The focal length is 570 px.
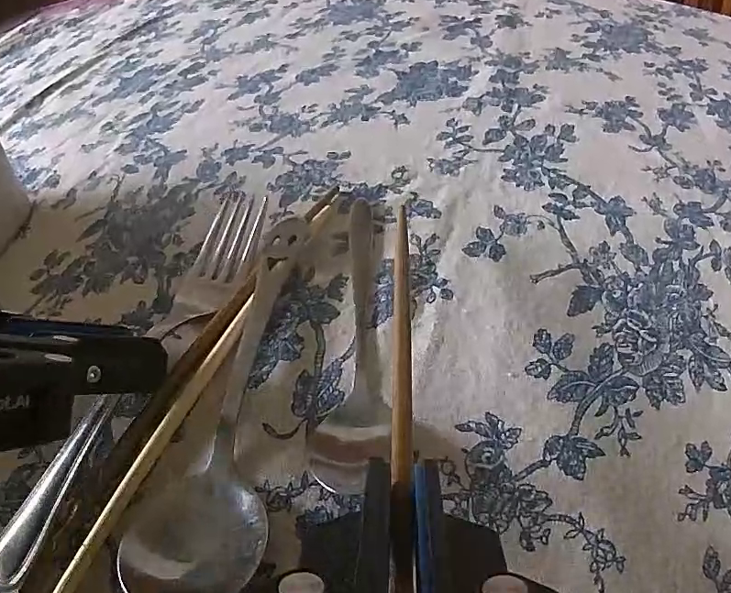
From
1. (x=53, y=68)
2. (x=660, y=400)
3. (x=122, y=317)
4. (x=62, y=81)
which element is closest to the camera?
(x=660, y=400)

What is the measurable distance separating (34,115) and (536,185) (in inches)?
15.64

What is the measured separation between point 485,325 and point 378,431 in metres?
0.055

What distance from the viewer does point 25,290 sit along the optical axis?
0.237m

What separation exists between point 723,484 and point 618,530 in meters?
0.039

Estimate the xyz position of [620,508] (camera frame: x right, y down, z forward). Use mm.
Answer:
(72, 60, 141)

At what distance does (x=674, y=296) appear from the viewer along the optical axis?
19.3 centimetres

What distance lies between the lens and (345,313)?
0.667 feet

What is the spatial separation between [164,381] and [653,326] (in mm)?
174

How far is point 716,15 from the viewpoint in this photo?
443 millimetres

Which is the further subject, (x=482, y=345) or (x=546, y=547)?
(x=482, y=345)

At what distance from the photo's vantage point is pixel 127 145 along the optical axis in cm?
32.1

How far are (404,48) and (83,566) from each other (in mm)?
365

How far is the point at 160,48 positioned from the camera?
0.451 metres

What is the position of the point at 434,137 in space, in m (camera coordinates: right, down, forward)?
(0.035, -0.082, 0.282)

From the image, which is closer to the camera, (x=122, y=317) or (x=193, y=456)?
(x=193, y=456)

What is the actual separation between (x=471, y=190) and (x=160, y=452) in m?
0.169

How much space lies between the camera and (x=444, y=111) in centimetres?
30.2

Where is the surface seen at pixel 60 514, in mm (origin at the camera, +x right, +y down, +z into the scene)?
(-101, 69, 155)

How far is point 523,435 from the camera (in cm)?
16.1

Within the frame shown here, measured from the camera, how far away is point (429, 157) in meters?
0.270

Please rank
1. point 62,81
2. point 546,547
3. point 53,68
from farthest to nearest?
point 53,68 > point 62,81 > point 546,547

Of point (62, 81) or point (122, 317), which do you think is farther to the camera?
point (62, 81)
